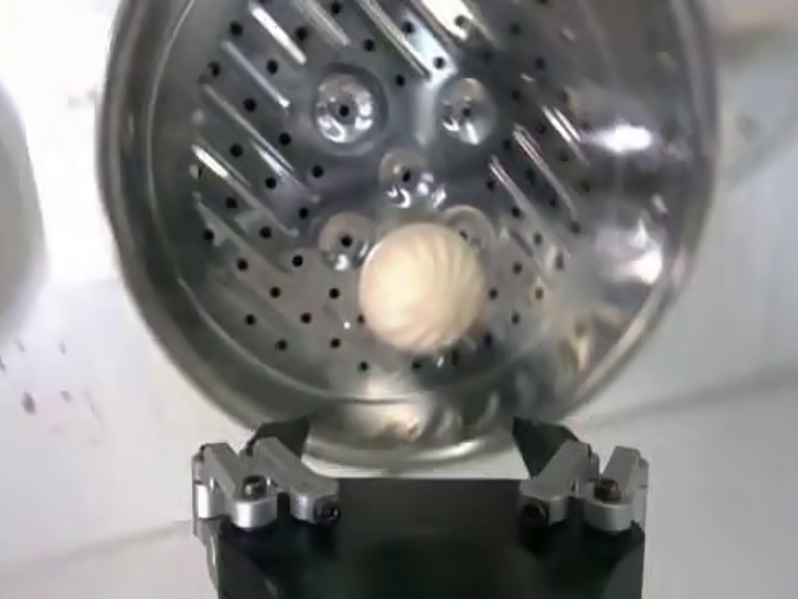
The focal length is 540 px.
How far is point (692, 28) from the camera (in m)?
0.26
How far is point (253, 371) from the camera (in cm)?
32.1
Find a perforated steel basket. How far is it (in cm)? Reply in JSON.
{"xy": [313, 124], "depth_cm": 30.2}
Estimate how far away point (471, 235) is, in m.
0.34
